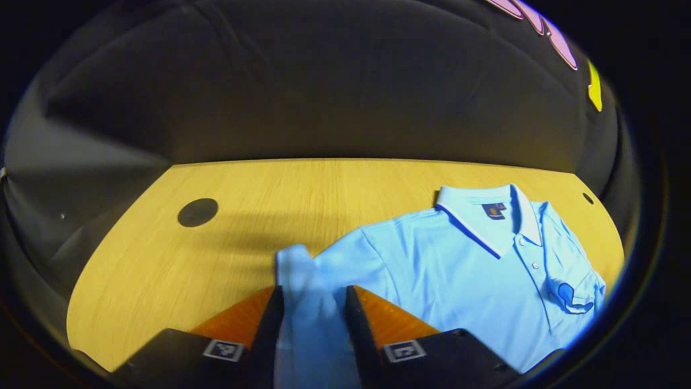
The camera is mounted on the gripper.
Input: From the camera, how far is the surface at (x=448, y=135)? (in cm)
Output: Approx. 27cm
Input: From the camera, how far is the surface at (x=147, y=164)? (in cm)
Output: Approx. 23cm
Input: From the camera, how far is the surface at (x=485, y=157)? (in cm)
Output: Approx. 32cm
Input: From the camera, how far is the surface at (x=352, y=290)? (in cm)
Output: Approx. 13cm
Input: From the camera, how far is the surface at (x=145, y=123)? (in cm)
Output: Approx. 18cm
